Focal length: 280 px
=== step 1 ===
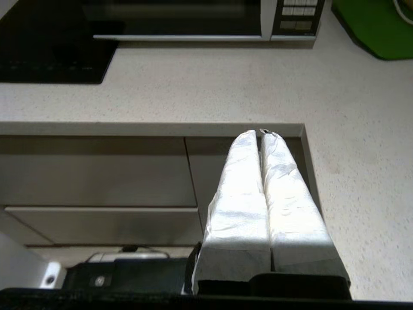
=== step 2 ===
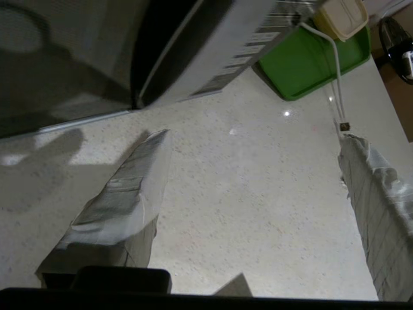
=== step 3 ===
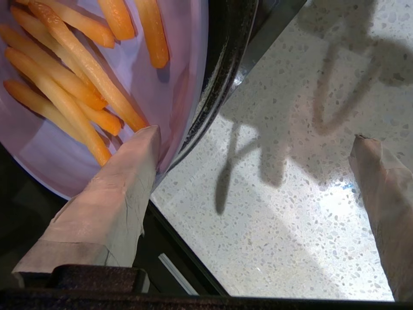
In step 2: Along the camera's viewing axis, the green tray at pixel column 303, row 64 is 51 cm out.
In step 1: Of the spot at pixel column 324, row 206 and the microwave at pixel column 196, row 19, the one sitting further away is the microwave at pixel column 196, row 19.
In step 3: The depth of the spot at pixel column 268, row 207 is 20 cm.
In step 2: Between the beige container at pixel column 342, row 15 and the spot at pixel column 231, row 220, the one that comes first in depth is the spot at pixel column 231, row 220.
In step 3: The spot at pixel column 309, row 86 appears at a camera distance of 16 cm.
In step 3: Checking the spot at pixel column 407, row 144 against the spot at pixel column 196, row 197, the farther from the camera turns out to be the spot at pixel column 196, row 197.
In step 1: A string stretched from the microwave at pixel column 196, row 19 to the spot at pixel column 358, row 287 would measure 54 cm.
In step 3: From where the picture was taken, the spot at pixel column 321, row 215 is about 18 cm away.
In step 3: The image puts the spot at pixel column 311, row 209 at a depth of 19 cm.
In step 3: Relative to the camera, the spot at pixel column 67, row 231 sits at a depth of 7 cm.
